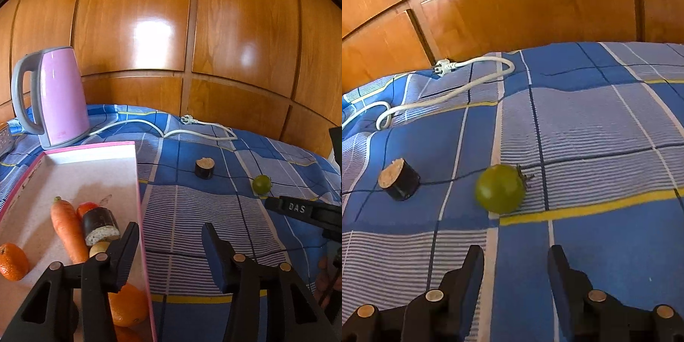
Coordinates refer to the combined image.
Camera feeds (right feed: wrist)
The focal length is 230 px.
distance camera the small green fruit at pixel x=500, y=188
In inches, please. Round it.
6
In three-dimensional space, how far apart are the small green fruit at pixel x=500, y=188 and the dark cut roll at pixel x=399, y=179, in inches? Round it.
4
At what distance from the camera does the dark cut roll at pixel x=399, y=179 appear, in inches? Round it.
7
